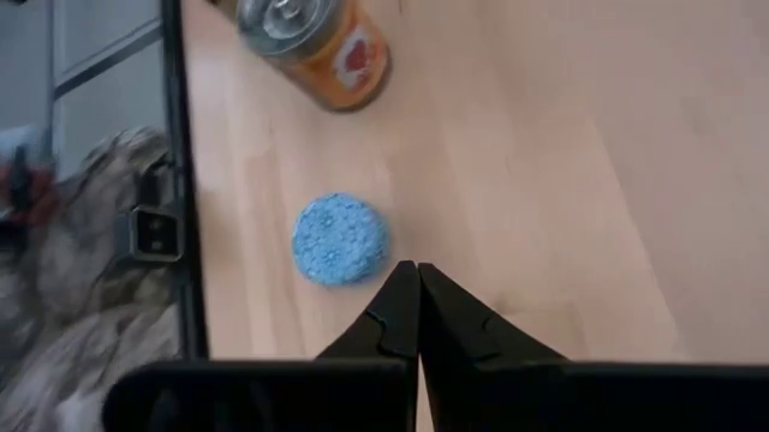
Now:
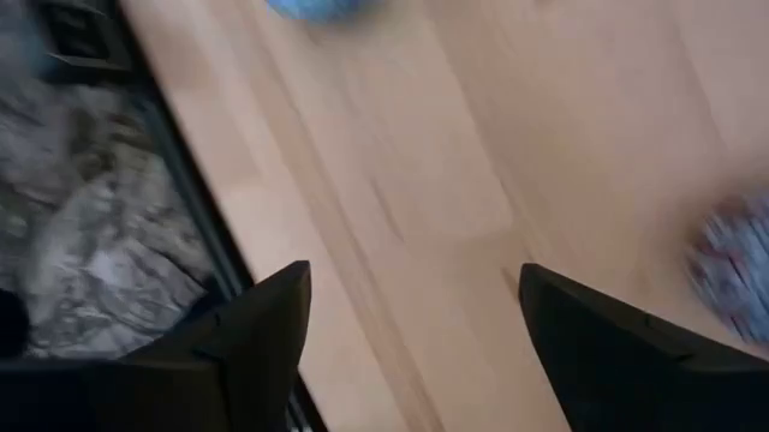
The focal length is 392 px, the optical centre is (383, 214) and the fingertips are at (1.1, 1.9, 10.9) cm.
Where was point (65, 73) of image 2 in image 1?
[133, 262]
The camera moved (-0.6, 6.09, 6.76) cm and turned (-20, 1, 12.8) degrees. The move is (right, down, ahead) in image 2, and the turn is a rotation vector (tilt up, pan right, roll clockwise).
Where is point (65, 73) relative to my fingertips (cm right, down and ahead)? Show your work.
Same point in image 1: (133, 262)
Lens distortion: small
Without the rotation = (133, 262) rotated by (20, -1, -12.8) degrees = (127, 181)
Parallax in y = 181 - 73 = 108 px
Pixels from centre = 181 - 214 = -33 px
Depth = (focal length * move down - pixels from centre * move ahead) / parallax = (392 * 6.09 - (-33) * 6.76) / 108 = (2387.28 - (-223.08)) / 108 = 2610.36 / 108 = 24.2 cm
Right of the camera: about -19.9 cm
Down from the camera: about -8.8 cm
From the fingertips = (right, down, depth) - fingertips = (-19.9, -8.8, 24.2) - (1.1, 1.9, 10.9) = (-21.0, -10.7, 13.3) cm
Is that point where the fingertips would close? no
